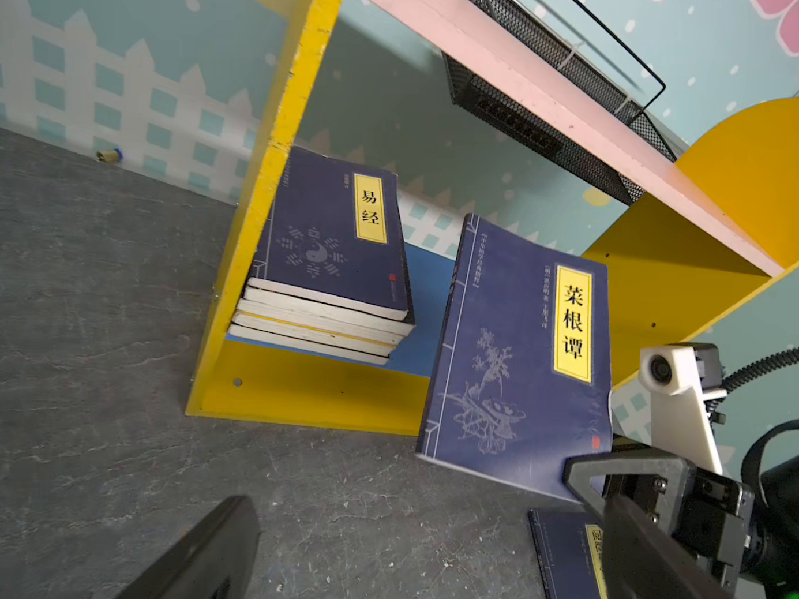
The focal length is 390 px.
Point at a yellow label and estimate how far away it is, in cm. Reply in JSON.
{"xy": [574, 283], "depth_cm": 32.4}
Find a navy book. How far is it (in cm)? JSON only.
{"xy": [517, 413], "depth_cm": 25.7}
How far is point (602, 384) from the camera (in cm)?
28.5
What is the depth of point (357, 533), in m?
0.42
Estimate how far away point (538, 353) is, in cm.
28.4
